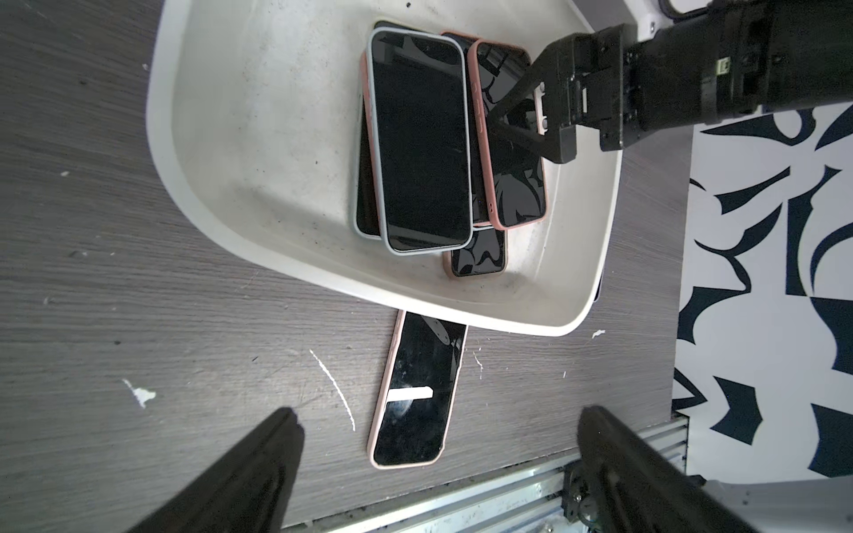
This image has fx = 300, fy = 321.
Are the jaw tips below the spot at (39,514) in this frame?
No.
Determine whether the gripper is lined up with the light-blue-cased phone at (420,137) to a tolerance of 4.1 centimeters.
no
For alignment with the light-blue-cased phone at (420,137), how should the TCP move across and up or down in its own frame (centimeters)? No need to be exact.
Go 1 centimeter to the left and 6 centimeters up.
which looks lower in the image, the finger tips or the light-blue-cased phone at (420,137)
The finger tips are lower in the image.
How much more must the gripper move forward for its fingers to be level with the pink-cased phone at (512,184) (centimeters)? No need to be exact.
About 20 centimeters, forward only.
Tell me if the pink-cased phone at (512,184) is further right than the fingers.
yes
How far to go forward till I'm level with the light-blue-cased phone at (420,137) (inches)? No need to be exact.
It's 7 inches.
